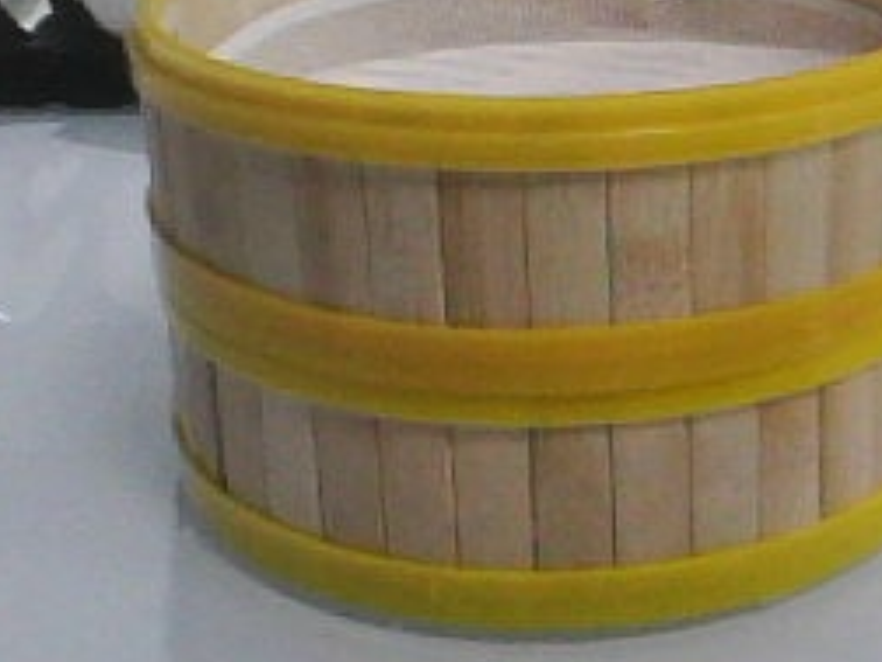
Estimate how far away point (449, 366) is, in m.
0.375
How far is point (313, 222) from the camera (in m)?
0.374
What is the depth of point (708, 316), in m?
0.379
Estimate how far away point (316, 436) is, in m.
0.397
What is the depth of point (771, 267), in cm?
38.2
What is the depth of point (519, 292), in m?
0.369
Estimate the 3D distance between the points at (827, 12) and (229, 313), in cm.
21.5
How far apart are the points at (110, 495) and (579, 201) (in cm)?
18.5
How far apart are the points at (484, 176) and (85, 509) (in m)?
0.175
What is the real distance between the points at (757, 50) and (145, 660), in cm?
25.8
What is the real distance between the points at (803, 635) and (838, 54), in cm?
19.2
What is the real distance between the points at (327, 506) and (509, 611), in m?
0.050
